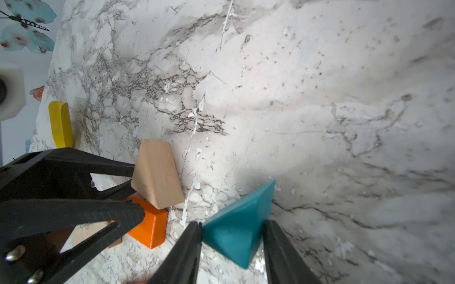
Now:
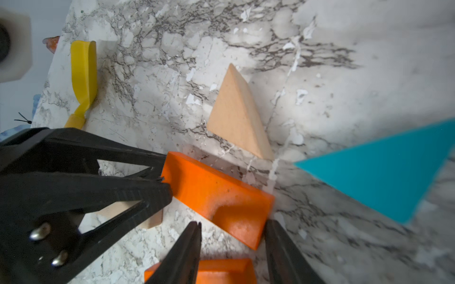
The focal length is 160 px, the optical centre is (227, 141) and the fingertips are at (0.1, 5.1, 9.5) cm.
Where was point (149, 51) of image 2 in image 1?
[109, 110]
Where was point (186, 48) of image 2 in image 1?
[132, 110]
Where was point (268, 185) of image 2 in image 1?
[182, 220]
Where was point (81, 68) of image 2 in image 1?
[57, 126]
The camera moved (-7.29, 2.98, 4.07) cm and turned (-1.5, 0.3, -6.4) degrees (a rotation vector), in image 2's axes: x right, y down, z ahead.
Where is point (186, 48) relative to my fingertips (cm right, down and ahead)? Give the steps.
Same point in image 1: (132, 110)
Lens distortion: small
With the camera's turn undone = (132, 110) rotated by (1.5, -0.3, 6.4) degrees = (135, 95)
Disparity in x = 135 − 186 = -51 px
Pixels from centre = 135 − 227 = -92 px
Depth = (focal length × move right − pixels from centre × move ahead) / disparity = (160 × (-7.29) − (-92) × 4.07) / (-51) = (-1166.4 − (-374.44)) / (-51) = -791.96 / (-51) = 15.5 cm
Right of the camera ≈ -4.0 cm
Down from the camera ≈ -8.3 cm
Offset = (right, down, depth) − fingertips = (-4.0, -8.3, 15.5) − (0.1, 5.1, 9.5) = (-4.1, -13.4, 6.0) cm
Between the fingers? no
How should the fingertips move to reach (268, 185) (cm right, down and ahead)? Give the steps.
Same point in image 1: (182, 220)
Lens distortion: small
With the camera's turn undone = (182, 220) rotated by (1.5, -0.3, 6.4) degrees = (173, 210)
Disparity in x = 173 − 268 = -95 px
Pixels from centre = 173 − 227 = -54 px
Depth = (focal length × move right − pixels from centre × move ahead) / disparity = (160 × (-7.29) − (-54) × 4.07) / (-95) = (-1166.4 − (-219.78)) / (-95) = -946.62 / (-95) = 10.0 cm
Right of the camera ≈ 2.6 cm
Down from the camera ≈ 2.6 cm
Offset = (right, down, depth) − fingertips = (2.6, 2.6, 10.0) − (0.1, 5.1, 9.5) = (2.5, -2.5, 0.5) cm
Between the fingers? no
